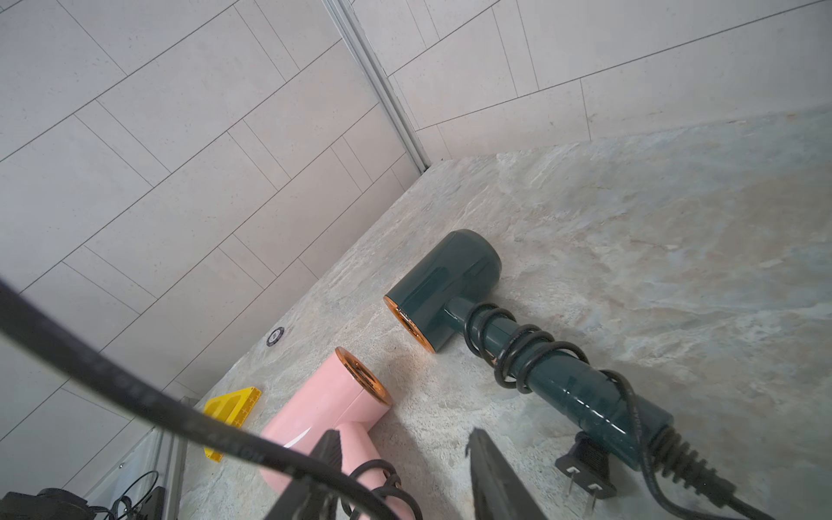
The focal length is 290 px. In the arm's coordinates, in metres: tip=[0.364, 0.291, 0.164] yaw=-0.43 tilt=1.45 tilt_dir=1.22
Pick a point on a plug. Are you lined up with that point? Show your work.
Plug: pixel (585, 464)
Spot straight below the gripper: below the picture
Offset right in the picture ≈ 0.045 m
Offset up in the picture ≈ 0.032 m
Picture right, in the arm's axes = (cos(yaw), sin(yaw)) = (cos(-0.43), sin(-0.43)) = (0.909, -0.417)
Picture up, in the arm's axes = (-sin(yaw), cos(yaw)) = (0.417, 0.909)
Move = offset right × picture right + offset up × picture up = 0.045 × (0.909, -0.417) + 0.032 × (0.417, 0.909) = (0.054, 0.010) m
New position = tip + move = (0.364, 0.291) + (0.054, 0.010) = (0.418, 0.301) m
Distance to move = √(0.054² + 0.010²) = 0.055 m
Lined up (within 0.02 m)? 0.055 ≥ 0.02, so no
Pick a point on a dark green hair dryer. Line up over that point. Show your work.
Dark green hair dryer: pixel (437, 297)
Spot straight below the gripper: below the picture
Offset right in the picture ≈ -0.016 m
Offset up in the picture ≈ 0.172 m
Picture right, in the arm's axes = (cos(yaw), sin(yaw)) = (cos(-0.43), sin(-0.43)) = (0.909, -0.417)
Picture up, in the arm's axes = (-sin(yaw), cos(yaw)) = (0.417, 0.909)
Move = offset right × picture right + offset up × picture up = -0.016 × (0.909, -0.417) + 0.172 × (0.417, 0.909) = (0.057, 0.163) m
New position = tip + move = (0.364, 0.291) + (0.057, 0.163) = (0.421, 0.454) m
Distance to move = √(0.057² + 0.163²) = 0.173 m
Already lined up (within 0.02 m)? 0.173 ≥ 0.02, so no
